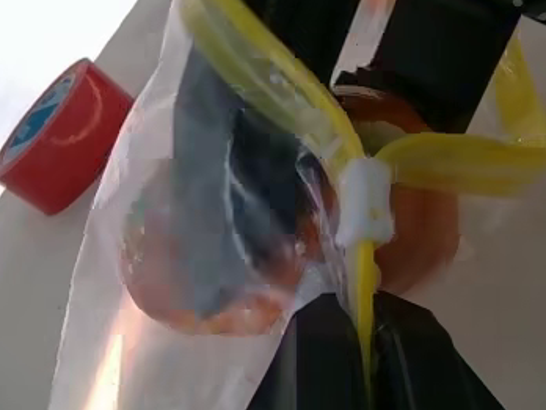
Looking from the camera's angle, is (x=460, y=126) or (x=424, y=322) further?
(x=460, y=126)

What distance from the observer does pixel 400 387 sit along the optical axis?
68 mm

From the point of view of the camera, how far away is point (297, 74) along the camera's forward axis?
4.12 inches

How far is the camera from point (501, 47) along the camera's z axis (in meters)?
0.137

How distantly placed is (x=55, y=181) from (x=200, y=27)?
0.365 m

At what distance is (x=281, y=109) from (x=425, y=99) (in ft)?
0.153

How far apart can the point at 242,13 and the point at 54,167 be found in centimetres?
36.8

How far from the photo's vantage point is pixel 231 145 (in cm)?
12.2

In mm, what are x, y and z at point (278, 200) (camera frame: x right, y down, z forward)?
(1, 0, 115)

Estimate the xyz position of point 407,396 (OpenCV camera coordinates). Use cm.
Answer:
(1.5, 2.1, 6.6)

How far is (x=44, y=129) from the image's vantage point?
0.445m

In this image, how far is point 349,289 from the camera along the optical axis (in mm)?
86

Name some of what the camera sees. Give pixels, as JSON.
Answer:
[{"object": "bag", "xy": [132, 401]}]

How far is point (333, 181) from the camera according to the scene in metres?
0.101

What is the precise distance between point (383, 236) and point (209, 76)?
5.3 cm

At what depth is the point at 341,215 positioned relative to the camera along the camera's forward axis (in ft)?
0.306
